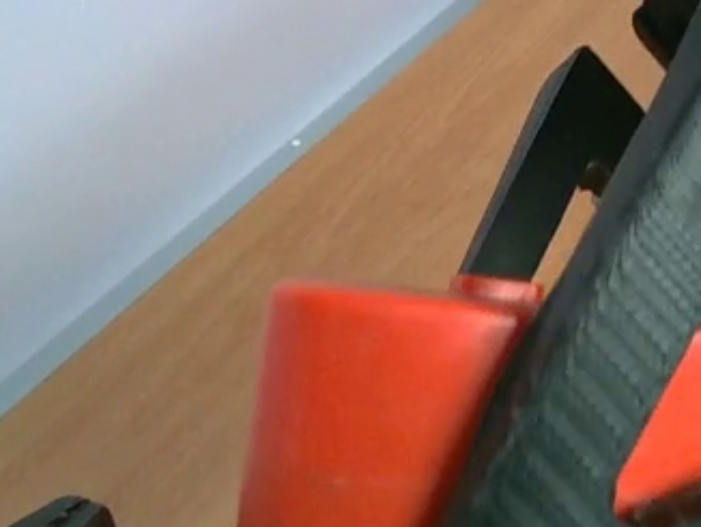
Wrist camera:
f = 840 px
Tell me the distance between the camera and the spot at (579,149).
A. 27.9 cm
B. 13.8 cm
B
Taking depth into account, what's the distance between the spot at (444,474) and the spot at (579,149)?
A. 8.2 cm
B. 11.8 cm
C. 5.7 cm
D. 4.0 cm
A
How far is the spot at (549,435) to the spot at (254,82)?
A. 13.4 cm
B. 26.6 cm
C. 52.9 cm
D. 6.8 cm
C
Looking at this photo, what's the depth of the spot at (342,416)?
A. 3.7 cm
B. 7.1 cm
B
Tell which is farther away: the spot at (37,493) or the spot at (254,82).
A. the spot at (254,82)
B. the spot at (37,493)
A
How far is the spot at (444,474) from where the picture was taken?
A. 4.5 cm
B. 7.1 cm
C. 11.3 cm
D. 17.9 cm
B
What's the camera's distance to the spot at (549,435)?
A. 10.4 cm
B. 6.4 cm
B
